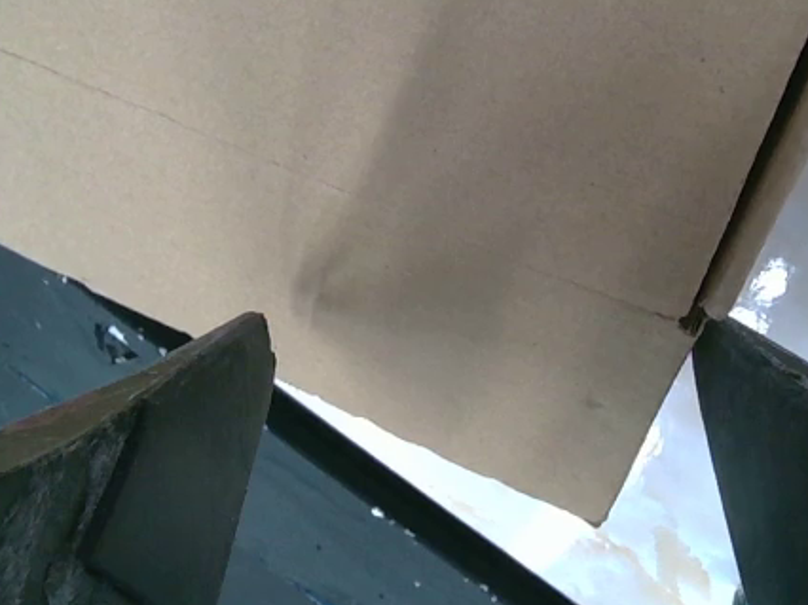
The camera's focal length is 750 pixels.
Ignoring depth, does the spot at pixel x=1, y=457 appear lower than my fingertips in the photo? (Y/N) Y
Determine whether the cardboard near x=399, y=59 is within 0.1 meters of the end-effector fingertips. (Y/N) Y
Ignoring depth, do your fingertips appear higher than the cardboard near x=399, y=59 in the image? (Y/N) N
